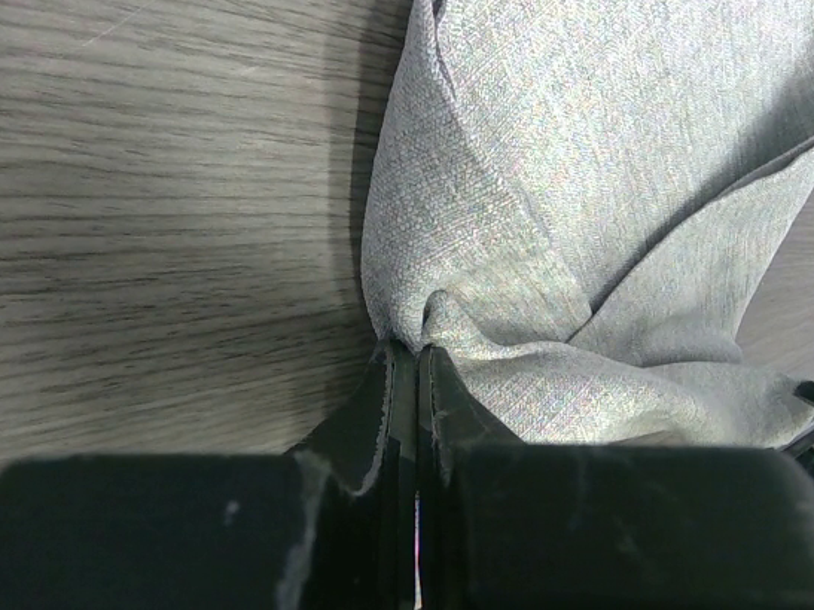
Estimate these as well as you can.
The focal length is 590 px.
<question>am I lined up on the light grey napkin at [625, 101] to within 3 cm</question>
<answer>Nope.</answer>
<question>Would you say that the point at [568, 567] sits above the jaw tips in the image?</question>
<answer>Nope.</answer>
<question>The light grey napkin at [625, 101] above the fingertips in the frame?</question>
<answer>Yep.</answer>
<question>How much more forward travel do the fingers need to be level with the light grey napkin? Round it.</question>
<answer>About 8 cm.</answer>
